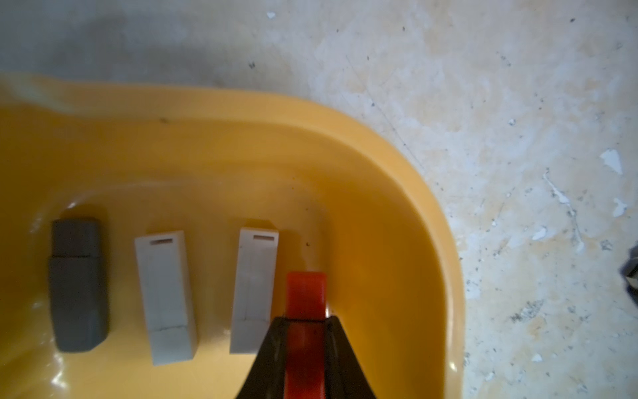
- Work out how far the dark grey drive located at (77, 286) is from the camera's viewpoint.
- Around 9.5cm
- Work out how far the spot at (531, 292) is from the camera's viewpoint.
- Around 13.6cm
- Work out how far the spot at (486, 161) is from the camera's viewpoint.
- Around 12.6cm
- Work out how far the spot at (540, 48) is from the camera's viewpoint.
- Around 12.5cm
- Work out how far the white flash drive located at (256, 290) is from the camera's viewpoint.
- Around 10.5cm
